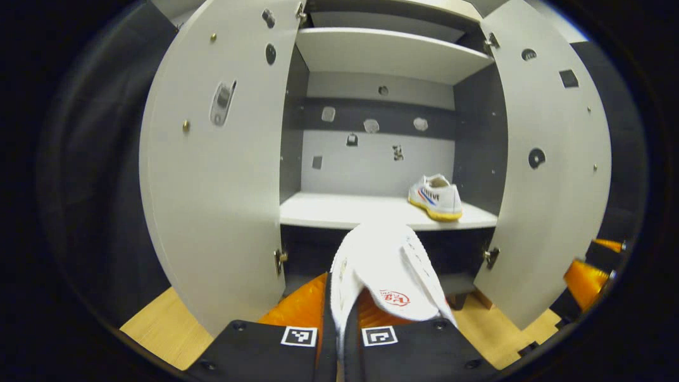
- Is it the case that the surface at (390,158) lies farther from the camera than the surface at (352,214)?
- yes
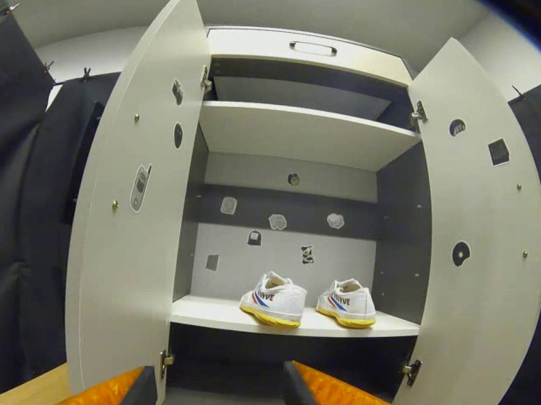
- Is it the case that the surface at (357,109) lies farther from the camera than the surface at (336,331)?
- yes
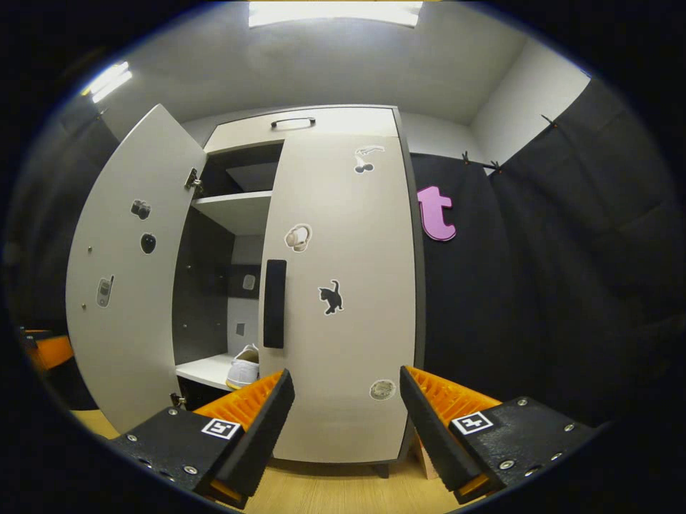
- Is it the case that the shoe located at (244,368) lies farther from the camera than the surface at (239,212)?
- no
